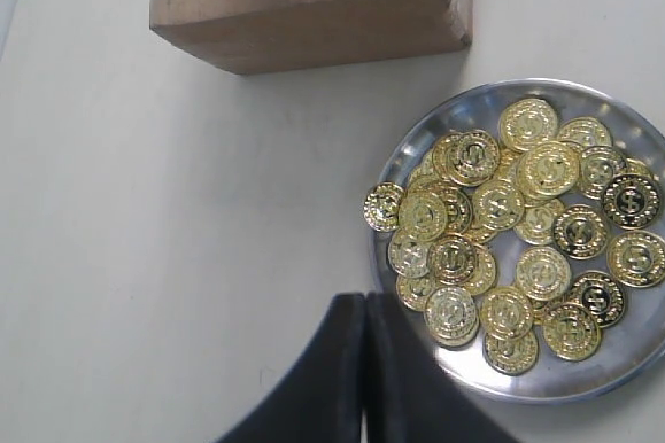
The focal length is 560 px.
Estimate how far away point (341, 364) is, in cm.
8.7
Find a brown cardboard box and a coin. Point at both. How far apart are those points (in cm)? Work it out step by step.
Brown cardboard box: at (248, 2), depth ≈ 34.2 cm
Coin: at (639, 256), depth ≈ 33.9 cm
Offset across the image ≈ 27.8 cm
Depth offset = 34.2 - 33.9 = 0.3 cm
Distance = sqrt(offset across the image^2 + depth offset^2) = sqrt(27.8^2 + 0.3^2) = 27.8 cm
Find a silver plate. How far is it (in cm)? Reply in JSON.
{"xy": [659, 310], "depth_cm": 33.0}
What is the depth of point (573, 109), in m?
0.361
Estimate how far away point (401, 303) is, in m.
0.385
